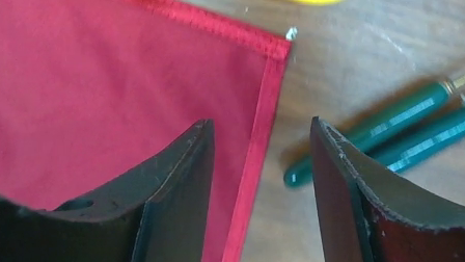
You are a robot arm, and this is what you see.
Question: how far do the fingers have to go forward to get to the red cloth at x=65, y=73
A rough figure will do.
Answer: Approximately 4 centimeters.

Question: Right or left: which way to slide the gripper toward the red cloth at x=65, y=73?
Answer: Left.

